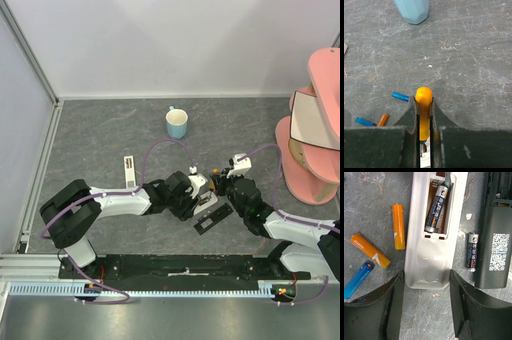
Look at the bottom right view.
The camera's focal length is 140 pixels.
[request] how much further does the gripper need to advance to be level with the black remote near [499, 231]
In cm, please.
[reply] 3.0 centimetres
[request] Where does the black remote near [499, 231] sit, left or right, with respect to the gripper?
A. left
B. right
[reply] B.
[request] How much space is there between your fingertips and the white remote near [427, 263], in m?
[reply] 0.017 metres
